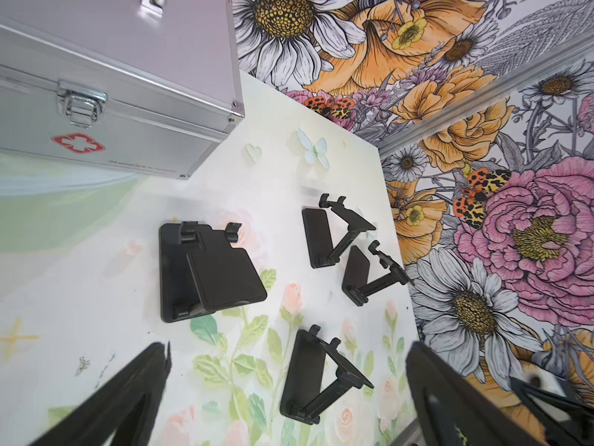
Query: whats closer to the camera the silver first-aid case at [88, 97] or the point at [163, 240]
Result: The silver first-aid case at [88, 97].
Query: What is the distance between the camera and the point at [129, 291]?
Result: Around 27.8 cm.
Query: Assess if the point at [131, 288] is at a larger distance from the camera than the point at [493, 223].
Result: No.
